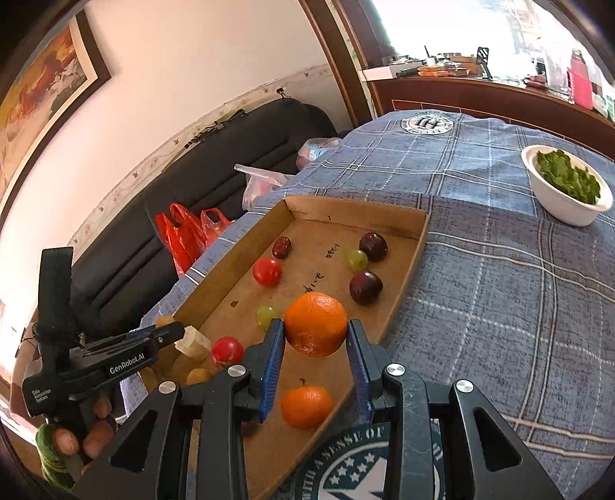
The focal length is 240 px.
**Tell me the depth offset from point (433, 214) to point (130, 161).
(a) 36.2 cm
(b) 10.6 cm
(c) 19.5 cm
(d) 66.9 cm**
d

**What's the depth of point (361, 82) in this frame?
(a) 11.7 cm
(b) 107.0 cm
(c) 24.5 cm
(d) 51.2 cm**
b

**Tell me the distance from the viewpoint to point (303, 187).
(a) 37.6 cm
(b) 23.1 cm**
a

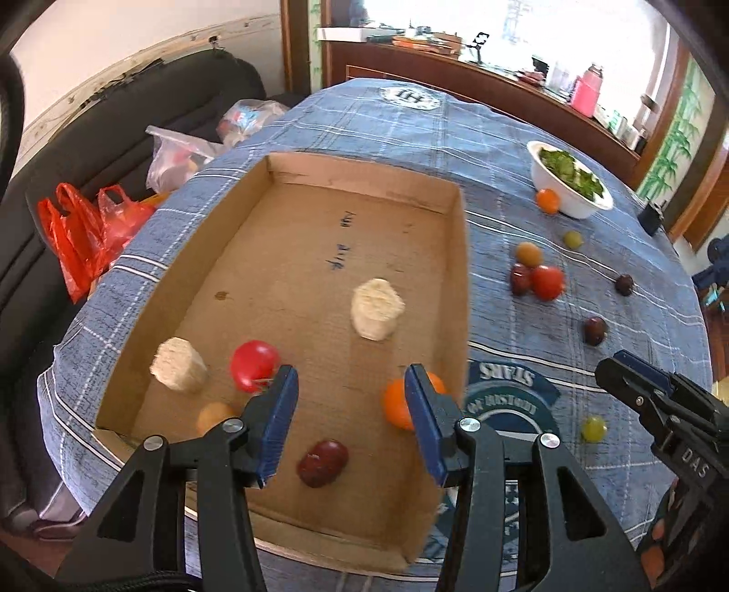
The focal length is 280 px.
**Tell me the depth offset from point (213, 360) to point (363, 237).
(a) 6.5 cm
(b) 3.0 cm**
a

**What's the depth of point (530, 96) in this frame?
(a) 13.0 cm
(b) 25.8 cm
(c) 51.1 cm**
c

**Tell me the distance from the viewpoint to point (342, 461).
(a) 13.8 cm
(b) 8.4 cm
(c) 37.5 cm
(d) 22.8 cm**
a

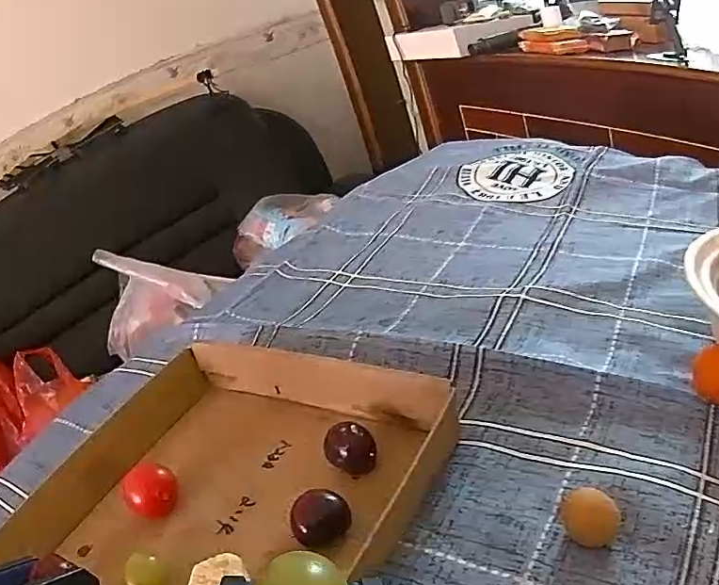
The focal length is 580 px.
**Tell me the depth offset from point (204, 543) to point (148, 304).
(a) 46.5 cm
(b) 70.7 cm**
b

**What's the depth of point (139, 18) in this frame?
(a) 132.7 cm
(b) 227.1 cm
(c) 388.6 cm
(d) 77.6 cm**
a

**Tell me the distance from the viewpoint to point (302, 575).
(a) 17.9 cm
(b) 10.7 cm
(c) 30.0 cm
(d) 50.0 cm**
b

